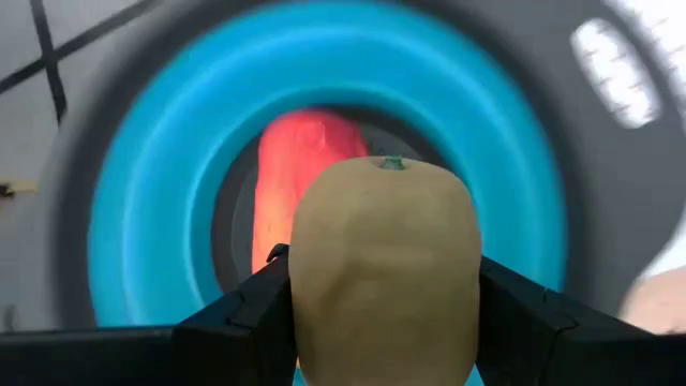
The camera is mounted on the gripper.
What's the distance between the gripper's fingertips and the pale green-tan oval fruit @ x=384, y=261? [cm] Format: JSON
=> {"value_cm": 3.8}
